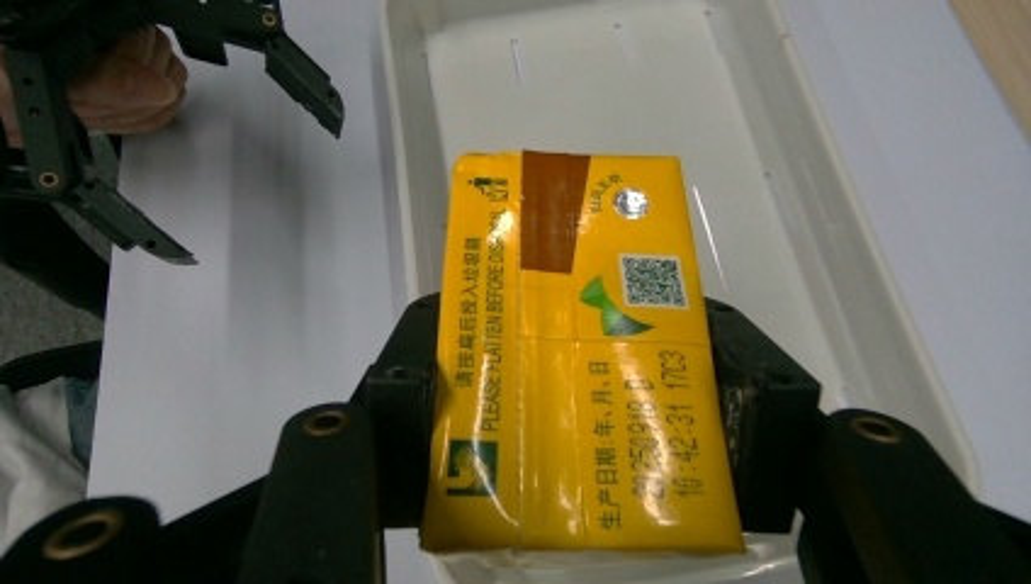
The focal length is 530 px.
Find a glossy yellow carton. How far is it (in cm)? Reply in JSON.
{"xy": [577, 456], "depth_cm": 7.3}
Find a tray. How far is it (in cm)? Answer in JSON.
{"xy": [560, 76], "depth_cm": 30.8}
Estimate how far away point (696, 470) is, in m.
0.072
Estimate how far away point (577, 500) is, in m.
0.070
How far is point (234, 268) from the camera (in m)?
0.277
